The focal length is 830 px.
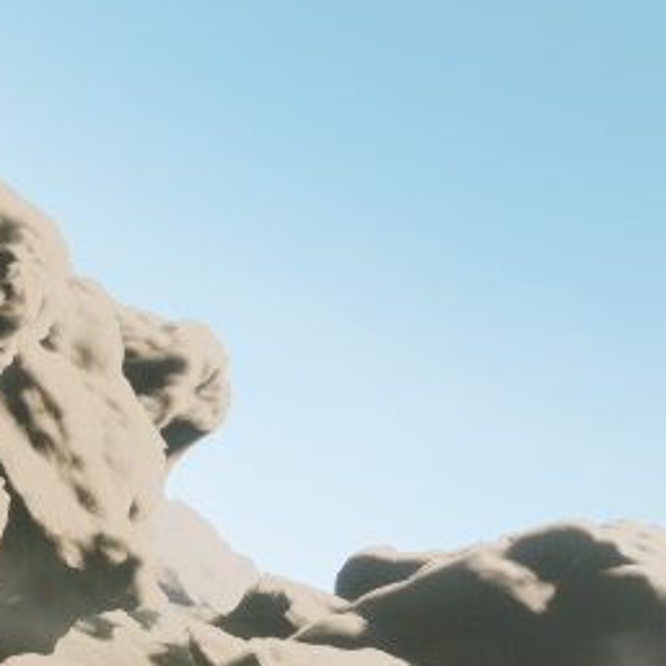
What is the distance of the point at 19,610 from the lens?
71163 mm

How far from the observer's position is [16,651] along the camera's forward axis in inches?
2828

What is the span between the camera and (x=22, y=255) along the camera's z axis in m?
64.4

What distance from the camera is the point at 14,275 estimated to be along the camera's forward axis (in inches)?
2507

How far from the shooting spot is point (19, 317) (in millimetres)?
62890
